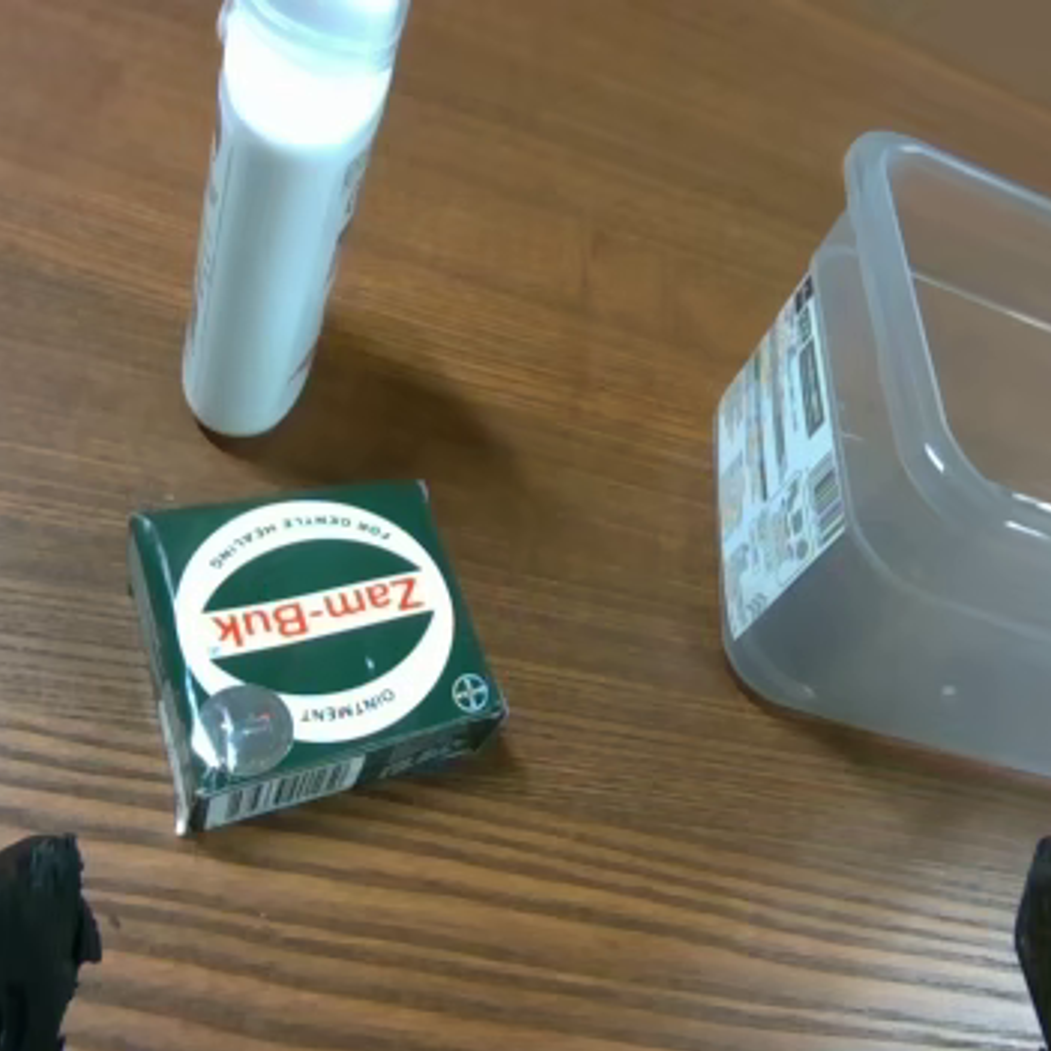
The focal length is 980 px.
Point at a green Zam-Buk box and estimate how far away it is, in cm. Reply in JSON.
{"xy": [321, 672], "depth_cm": 18.8}
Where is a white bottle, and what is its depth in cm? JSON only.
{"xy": [306, 46], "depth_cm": 17.7}
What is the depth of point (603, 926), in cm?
21.1
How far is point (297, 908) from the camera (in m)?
0.190
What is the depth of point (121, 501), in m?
0.224
